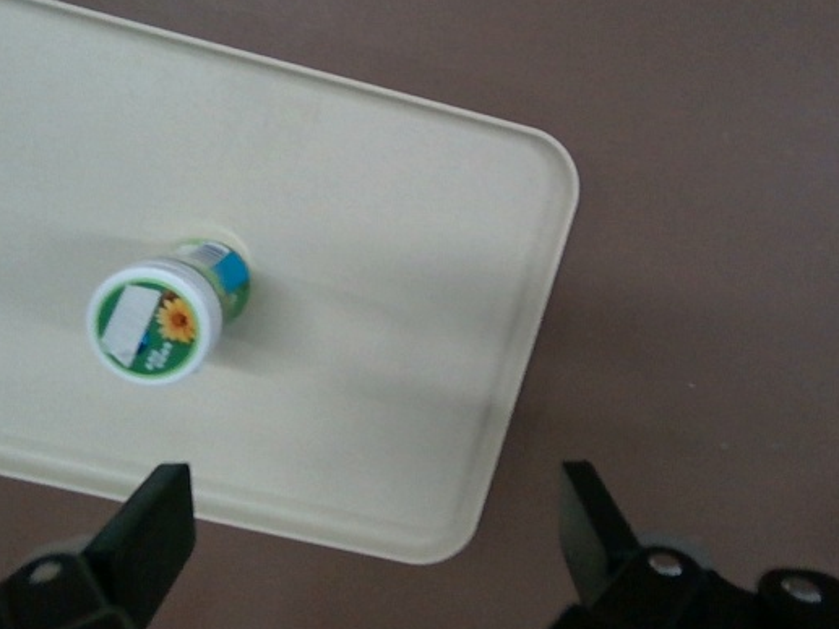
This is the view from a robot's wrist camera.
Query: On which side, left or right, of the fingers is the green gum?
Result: left
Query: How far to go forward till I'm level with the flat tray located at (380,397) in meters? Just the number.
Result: 0.209
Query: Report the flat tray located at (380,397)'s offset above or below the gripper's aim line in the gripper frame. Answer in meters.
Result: down: 0.060
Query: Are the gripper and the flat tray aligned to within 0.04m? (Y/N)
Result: N.
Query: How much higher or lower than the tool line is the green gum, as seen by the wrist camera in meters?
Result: up: 0.011
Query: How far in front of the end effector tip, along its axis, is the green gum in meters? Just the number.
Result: 0.115
